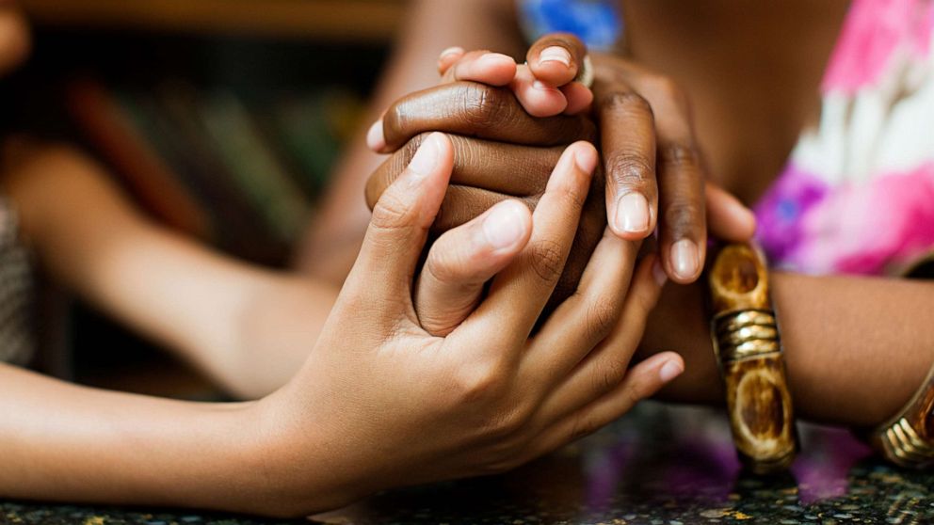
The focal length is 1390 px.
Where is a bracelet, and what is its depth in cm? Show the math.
Position in the image: (750, 360)
Edge pixels: (732, 246), (769, 473)
Size in pixels = √((769 − 732)² + (473 − 246)²) = 230 px
Physical size ≈ 7.2 cm
Distance from the camera = focal length × physical size / size in pixels = 1390 × 7.2 / 230 = 43.5 cm
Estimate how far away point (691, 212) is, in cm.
44.6
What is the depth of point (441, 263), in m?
0.393
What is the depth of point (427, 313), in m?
0.403
